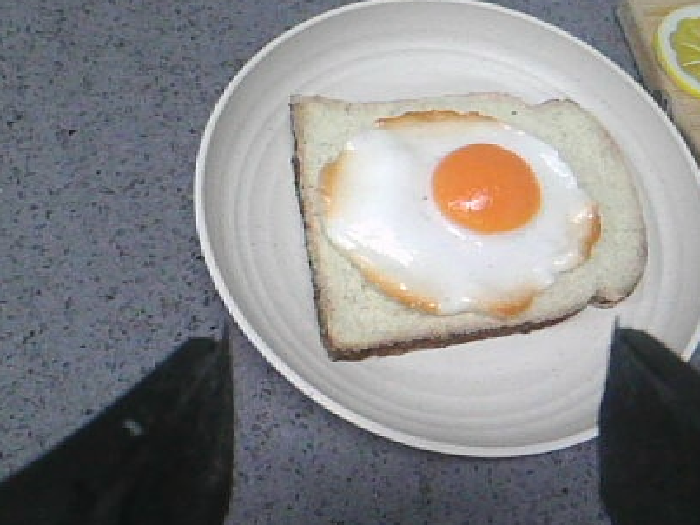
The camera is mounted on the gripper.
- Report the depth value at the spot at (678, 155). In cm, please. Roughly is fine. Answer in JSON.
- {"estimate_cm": 34}
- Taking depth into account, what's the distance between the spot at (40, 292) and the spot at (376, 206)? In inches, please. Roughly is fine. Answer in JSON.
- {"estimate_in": 5}
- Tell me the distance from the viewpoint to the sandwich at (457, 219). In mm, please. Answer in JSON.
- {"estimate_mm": 311}
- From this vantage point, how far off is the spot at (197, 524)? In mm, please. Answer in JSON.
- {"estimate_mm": 100}
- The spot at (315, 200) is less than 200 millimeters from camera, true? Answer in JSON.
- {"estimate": false}
